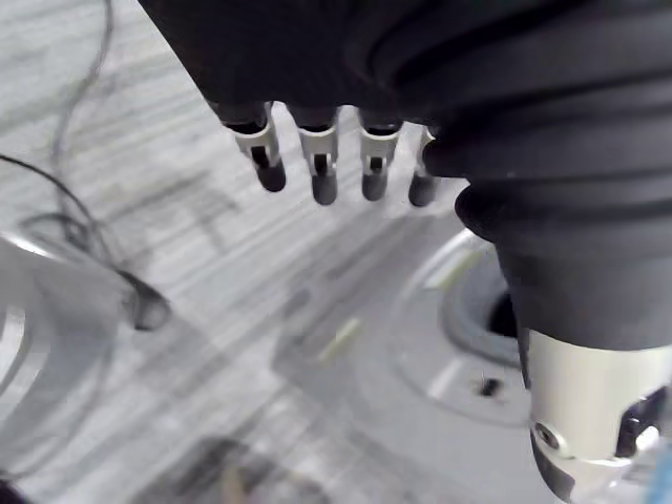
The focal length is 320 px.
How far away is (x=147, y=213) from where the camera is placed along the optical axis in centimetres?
53.0

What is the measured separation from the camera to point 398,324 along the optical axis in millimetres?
440

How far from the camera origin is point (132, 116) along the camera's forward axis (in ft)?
1.782

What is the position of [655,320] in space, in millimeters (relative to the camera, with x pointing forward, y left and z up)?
(48, -46, -9)

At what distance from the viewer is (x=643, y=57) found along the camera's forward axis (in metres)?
0.038

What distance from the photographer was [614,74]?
0.131 feet

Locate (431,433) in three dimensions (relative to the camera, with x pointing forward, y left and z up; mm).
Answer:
(265, -71, -142)

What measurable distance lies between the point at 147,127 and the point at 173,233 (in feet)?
0.623

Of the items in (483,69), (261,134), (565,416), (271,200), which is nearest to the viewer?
(483,69)

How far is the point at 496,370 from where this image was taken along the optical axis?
269 mm

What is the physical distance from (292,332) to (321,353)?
0.305 ft

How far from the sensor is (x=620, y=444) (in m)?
0.061

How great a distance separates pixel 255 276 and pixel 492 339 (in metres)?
0.425

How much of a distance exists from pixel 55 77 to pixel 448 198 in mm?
829

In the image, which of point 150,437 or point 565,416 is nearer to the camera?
point 565,416

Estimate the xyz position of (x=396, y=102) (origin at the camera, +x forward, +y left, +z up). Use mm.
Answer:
(66, -11, 33)

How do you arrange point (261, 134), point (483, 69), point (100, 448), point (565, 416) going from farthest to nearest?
point (100, 448) > point (261, 134) > point (565, 416) > point (483, 69)

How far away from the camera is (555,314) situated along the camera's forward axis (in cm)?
6.0

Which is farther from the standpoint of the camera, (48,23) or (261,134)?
(48,23)

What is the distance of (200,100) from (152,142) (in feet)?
0.403

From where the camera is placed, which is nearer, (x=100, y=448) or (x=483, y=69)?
(x=483, y=69)

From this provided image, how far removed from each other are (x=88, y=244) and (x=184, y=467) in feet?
1.228

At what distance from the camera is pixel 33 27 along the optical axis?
1.627ft
